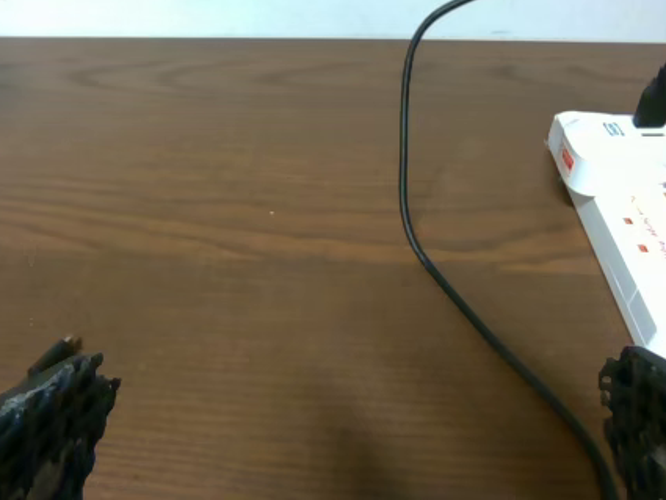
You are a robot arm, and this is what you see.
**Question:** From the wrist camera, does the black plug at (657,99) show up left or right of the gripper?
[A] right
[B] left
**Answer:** A

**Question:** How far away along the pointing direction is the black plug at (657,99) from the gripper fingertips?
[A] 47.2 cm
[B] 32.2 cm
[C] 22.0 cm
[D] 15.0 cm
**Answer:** C

